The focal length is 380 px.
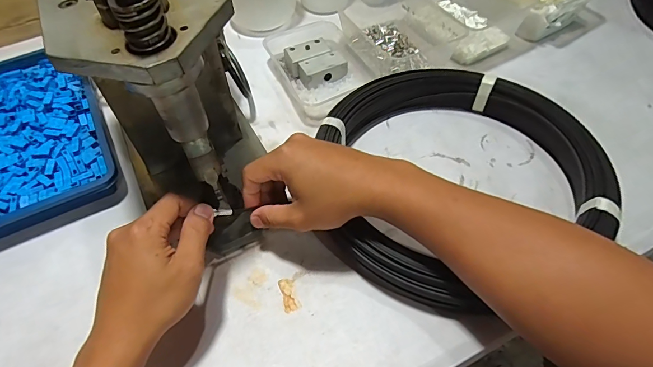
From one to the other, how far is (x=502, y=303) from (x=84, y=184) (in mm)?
439

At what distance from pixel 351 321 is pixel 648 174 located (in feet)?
1.23

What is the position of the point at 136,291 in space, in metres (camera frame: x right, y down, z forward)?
(-0.139, 0.079, 0.270)

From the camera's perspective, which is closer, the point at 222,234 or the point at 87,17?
the point at 87,17

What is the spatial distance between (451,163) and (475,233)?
0.632 feet

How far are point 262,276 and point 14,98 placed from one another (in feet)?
1.45

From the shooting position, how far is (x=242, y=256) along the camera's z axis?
15.61 inches

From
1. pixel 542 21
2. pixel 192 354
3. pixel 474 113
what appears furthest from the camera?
pixel 542 21

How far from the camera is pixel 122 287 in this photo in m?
0.27

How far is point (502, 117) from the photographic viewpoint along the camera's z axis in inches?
19.31

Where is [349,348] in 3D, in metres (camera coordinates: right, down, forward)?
(0.018, 0.144, 0.338)

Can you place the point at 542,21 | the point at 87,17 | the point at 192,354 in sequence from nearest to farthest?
the point at 87,17
the point at 192,354
the point at 542,21

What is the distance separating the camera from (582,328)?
256 mm

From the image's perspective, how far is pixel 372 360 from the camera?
332mm

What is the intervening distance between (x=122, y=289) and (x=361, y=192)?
7.68 inches

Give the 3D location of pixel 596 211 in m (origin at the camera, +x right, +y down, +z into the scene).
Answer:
(0.241, 0.025, 0.365)

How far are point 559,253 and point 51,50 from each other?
1.204 feet

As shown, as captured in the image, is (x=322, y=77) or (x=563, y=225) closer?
(x=563, y=225)

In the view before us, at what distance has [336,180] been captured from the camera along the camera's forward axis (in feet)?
1.03

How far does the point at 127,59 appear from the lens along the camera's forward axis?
0.24 metres

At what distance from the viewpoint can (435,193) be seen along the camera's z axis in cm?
30.9

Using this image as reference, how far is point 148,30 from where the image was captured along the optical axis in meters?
0.24
